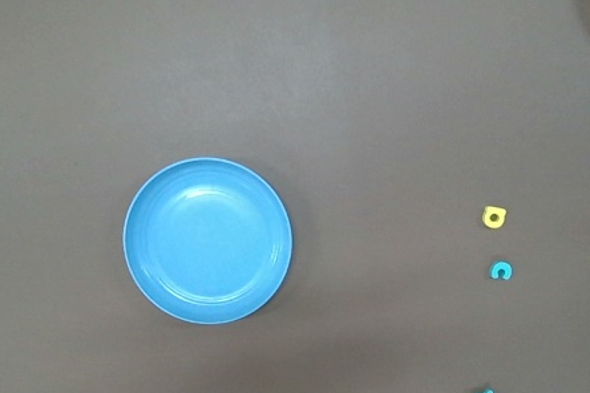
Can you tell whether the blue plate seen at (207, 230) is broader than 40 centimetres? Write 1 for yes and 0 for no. 0
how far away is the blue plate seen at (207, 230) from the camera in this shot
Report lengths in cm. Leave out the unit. 62
